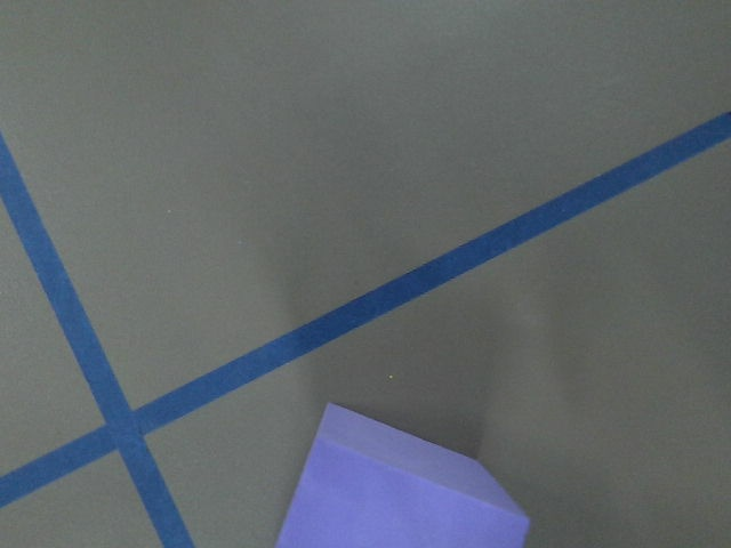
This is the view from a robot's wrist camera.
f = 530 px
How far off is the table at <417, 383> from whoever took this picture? Approx. 20.1 centimetres
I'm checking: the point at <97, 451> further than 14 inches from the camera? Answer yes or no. No
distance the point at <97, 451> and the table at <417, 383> Approx. 12.1 centimetres
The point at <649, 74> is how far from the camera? Approx. 21.5 centimetres
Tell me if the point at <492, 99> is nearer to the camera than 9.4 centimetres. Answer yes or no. No
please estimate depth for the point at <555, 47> Approx. 21.5 centimetres
